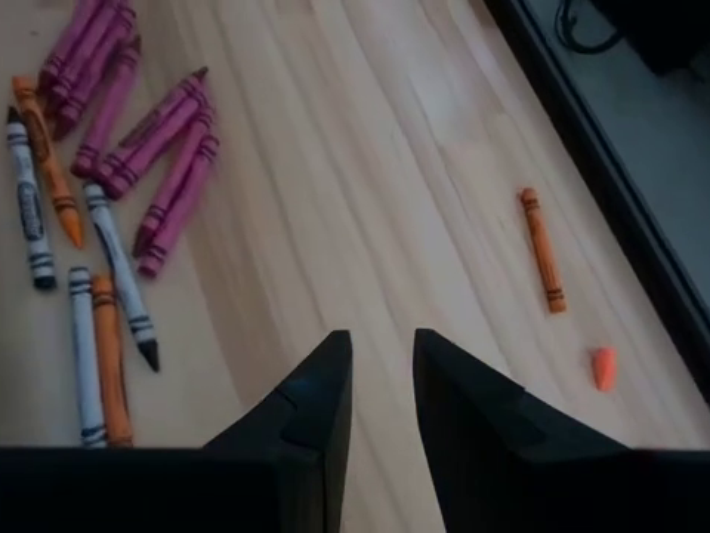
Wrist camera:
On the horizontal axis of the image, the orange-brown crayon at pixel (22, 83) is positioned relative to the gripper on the left.
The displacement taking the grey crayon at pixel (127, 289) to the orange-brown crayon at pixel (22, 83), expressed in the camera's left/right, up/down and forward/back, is 0.06 m to the left, 0.10 m up and 0.02 m forward.
